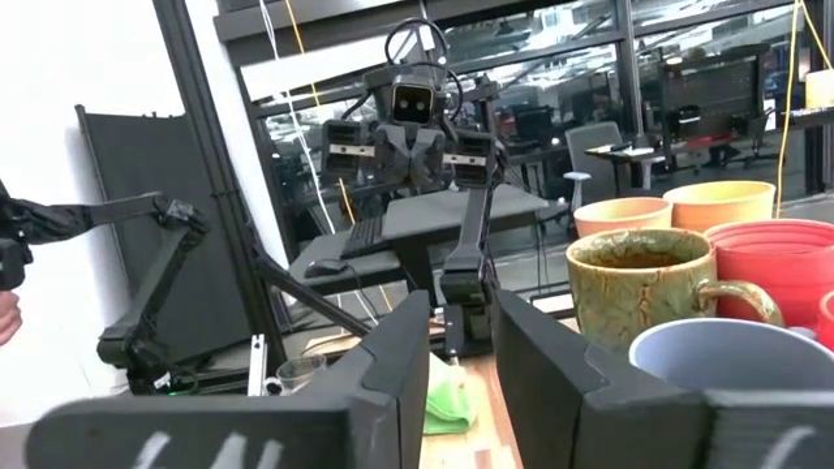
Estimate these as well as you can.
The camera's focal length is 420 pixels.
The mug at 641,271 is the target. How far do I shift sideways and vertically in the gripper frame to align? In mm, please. It's 133 mm right and 66 mm down.
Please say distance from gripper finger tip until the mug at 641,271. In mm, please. The gap is 217 mm.
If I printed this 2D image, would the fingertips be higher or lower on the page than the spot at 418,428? The fingertips are higher in the 2D image.
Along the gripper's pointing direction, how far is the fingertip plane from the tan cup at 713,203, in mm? It's 264 mm.
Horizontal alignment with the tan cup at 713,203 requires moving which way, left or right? Easy: right.
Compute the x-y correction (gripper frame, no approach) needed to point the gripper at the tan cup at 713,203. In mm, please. Shift 246 mm right and 50 mm down.
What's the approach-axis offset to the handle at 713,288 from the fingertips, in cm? Roughly 14.6 cm.
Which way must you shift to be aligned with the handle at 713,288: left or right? It's right for the handle at 713,288.
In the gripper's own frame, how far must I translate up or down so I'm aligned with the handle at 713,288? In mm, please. It's 73 mm down.
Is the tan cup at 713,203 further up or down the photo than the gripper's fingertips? The tan cup at 713,203 is further up in the photo.
